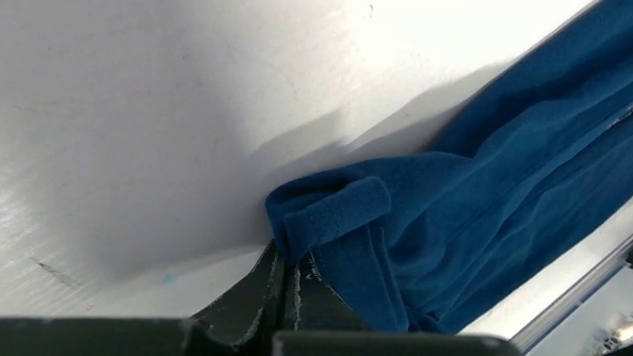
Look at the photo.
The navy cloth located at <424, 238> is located seven centimetres from the end effector's fingertips.
